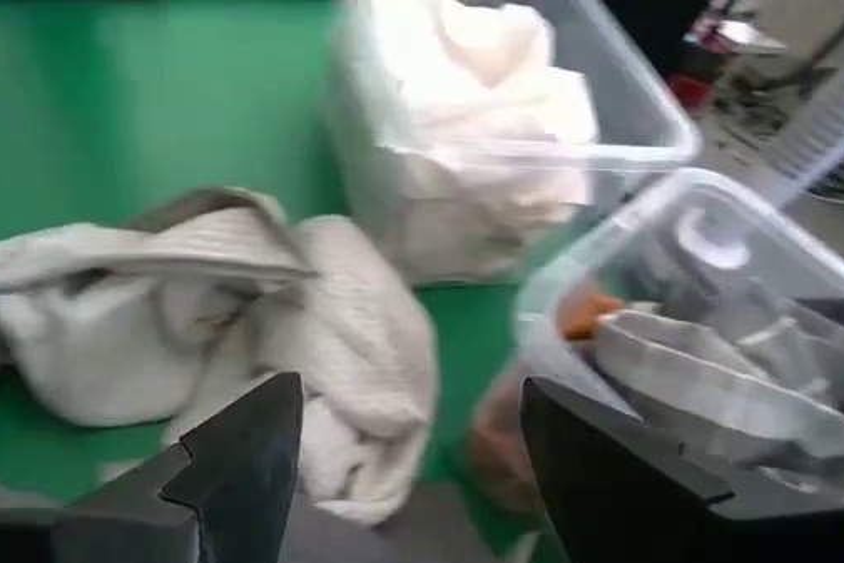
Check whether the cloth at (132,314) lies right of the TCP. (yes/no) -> No.
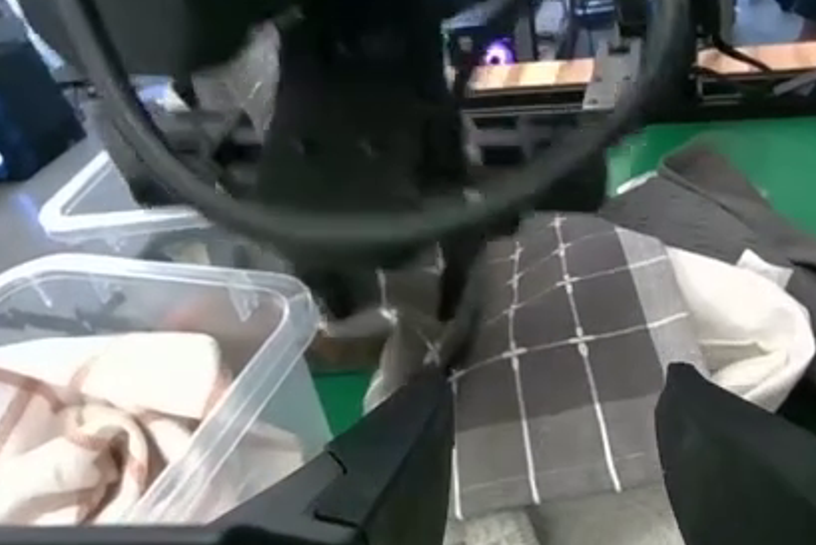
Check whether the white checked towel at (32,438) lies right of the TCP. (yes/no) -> No.
